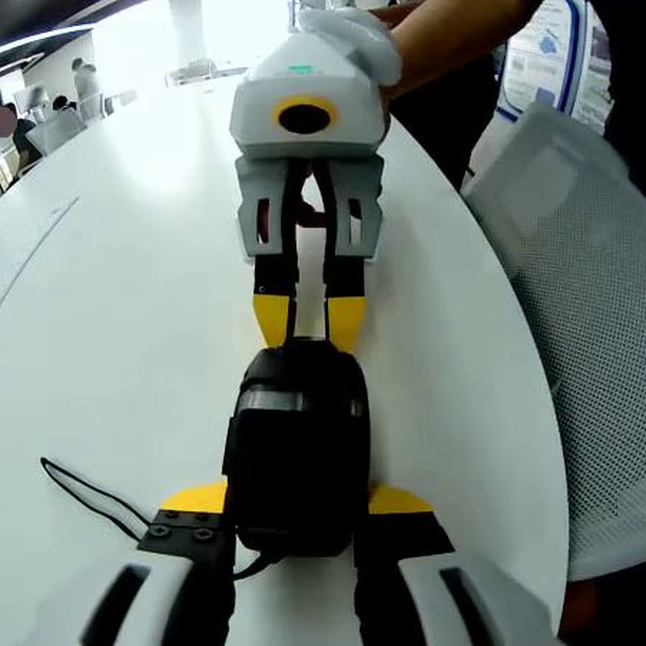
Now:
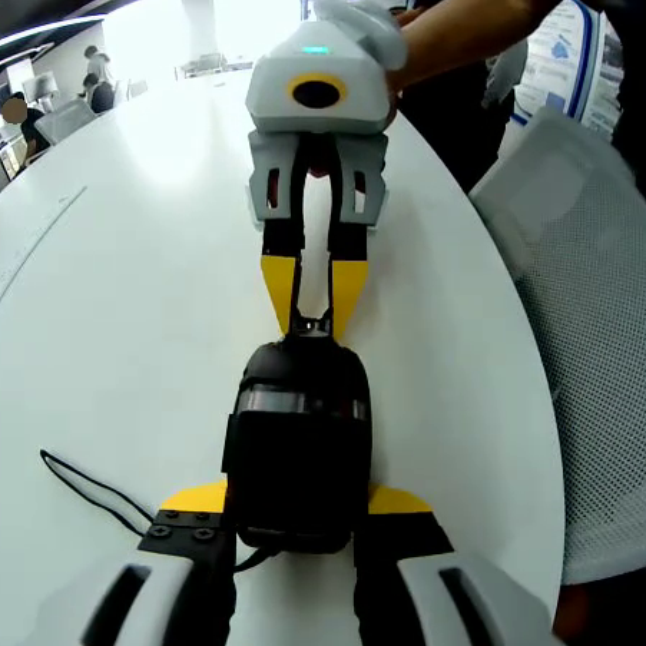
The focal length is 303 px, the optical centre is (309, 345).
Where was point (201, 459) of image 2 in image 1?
[199, 463]
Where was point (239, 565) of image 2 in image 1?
[241, 571]
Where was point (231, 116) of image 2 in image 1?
[221, 124]
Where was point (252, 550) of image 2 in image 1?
[253, 556]
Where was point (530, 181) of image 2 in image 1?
[522, 177]
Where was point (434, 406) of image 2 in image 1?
[432, 406]
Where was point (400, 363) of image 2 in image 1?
[396, 364]
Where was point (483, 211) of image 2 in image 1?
[476, 210]
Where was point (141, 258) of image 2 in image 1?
[136, 267]
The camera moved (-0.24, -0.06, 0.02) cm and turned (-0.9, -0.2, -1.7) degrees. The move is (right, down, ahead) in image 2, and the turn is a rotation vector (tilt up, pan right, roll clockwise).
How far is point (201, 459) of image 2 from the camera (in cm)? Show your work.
Match in image 1: (199, 463)
Lens distortion: too large to triangulate
Estimated depth ≈ 15.7 cm
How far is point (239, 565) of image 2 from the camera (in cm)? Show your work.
Match in image 1: (241, 571)
Lens distortion: too large to triangulate
Estimated depth ≈ 12.4 cm
